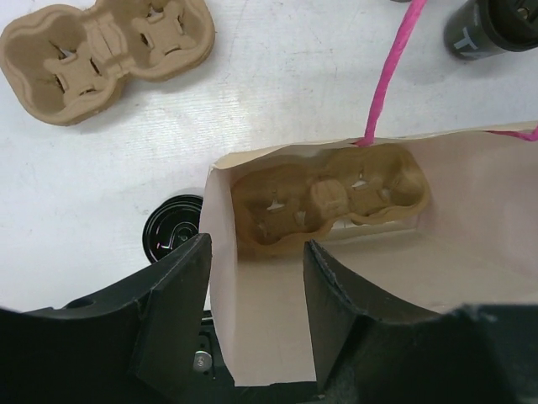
Q: Given the gripper's current pointing direction, how far ahead of the fingertips is the black lid located at (174, 222)?
A: 15.1 cm
Q: From the wrist camera view, is the black lid located at (174, 222) on the gripper's left side? Write 1 for yes and 0 for no.
A: 1
